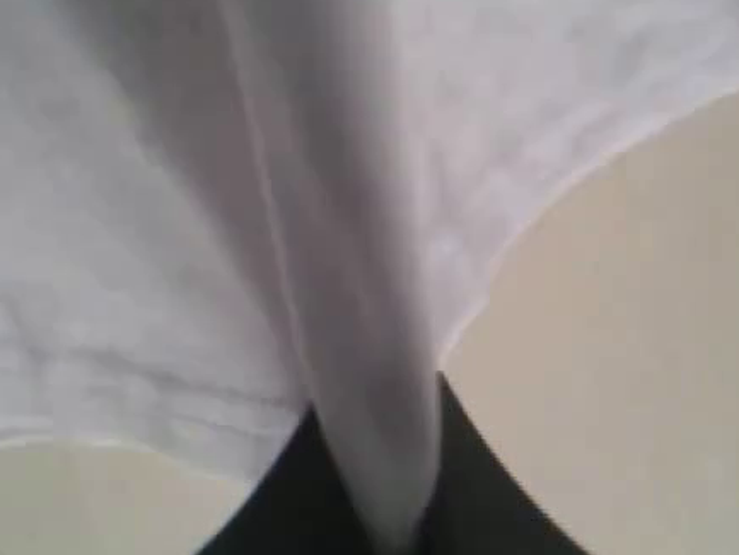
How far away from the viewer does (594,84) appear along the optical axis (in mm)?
220

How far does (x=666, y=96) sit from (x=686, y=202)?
34mm

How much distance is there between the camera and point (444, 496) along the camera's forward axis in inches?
3.36

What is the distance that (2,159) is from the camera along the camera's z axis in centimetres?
18.6

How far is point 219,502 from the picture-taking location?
229 millimetres

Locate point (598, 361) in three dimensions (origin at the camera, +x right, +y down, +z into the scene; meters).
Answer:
(0.068, 0.025, 0.252)

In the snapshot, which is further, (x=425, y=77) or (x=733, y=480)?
(x=733, y=480)

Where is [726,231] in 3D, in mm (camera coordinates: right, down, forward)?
(106, -14, 250)

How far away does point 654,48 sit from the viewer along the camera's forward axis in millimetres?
221

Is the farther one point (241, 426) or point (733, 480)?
point (733, 480)

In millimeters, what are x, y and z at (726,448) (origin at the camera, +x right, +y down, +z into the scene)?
(115, 55, 279)

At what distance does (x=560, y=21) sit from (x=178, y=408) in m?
0.14

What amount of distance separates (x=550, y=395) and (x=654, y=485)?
54mm

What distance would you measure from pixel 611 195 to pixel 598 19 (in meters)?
0.05

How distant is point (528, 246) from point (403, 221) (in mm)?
40

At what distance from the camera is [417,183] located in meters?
0.21

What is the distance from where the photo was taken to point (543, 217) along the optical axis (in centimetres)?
23.0

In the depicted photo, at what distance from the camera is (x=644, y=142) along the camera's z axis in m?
0.23

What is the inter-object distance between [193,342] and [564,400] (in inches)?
4.40

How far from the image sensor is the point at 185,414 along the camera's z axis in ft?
0.70

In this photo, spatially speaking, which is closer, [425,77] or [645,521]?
[425,77]
